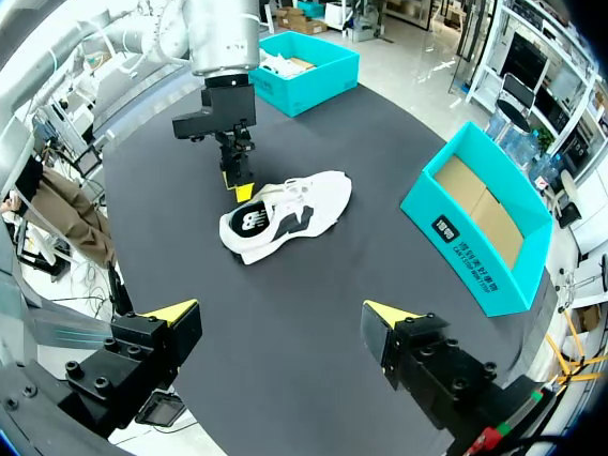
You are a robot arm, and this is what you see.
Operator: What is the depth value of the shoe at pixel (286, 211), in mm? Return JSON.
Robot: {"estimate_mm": 395}
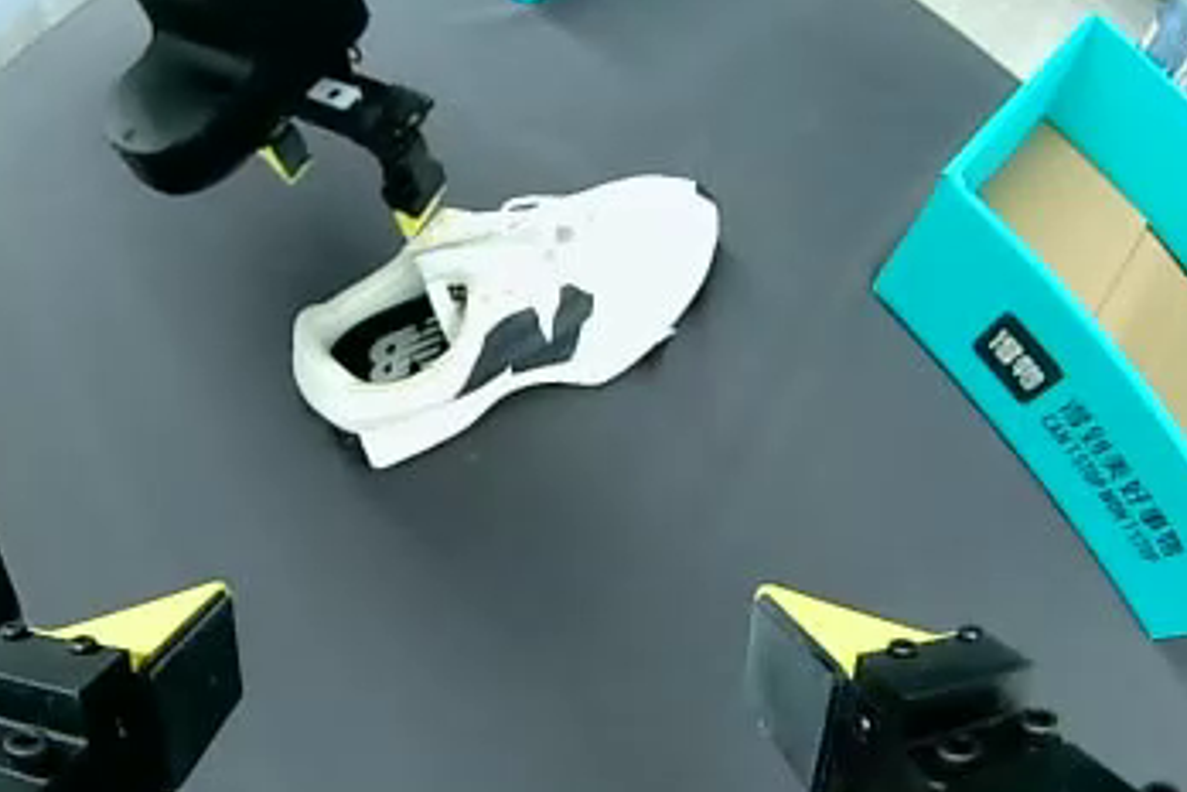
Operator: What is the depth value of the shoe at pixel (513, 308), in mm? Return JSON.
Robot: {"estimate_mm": 406}
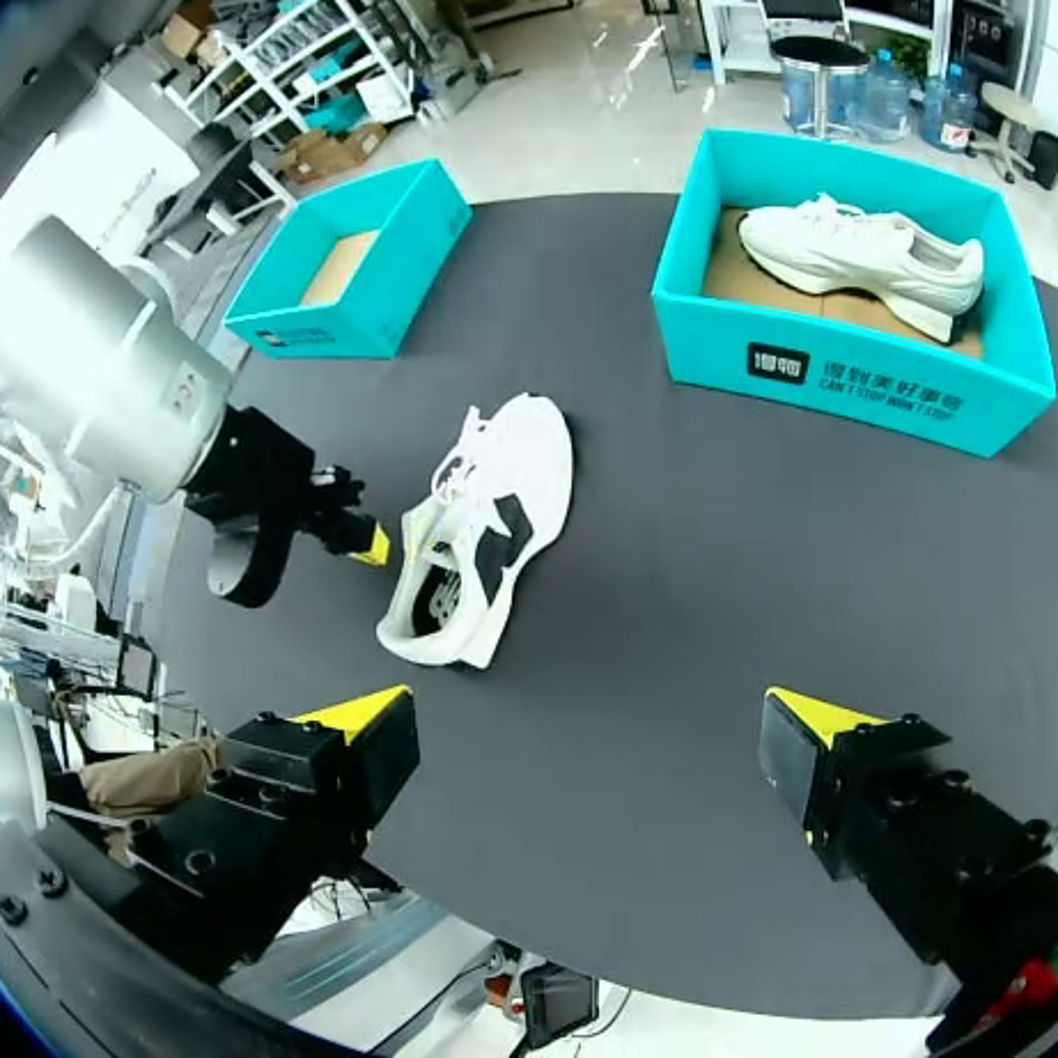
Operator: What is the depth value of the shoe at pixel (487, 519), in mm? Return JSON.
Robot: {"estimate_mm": 430}
